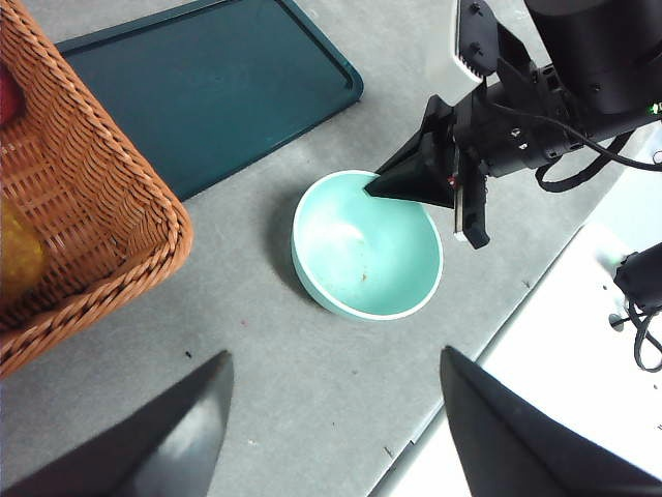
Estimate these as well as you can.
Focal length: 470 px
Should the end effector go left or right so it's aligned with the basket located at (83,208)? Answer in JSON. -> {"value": "left"}
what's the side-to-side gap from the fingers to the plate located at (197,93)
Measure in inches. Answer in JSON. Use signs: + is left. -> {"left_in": 4.9}
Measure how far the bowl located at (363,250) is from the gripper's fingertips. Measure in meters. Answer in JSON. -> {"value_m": 0.287}
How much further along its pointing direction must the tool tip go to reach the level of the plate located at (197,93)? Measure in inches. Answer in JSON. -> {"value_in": 12.8}
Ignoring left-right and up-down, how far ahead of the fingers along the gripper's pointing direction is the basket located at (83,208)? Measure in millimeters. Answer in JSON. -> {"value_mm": 210}
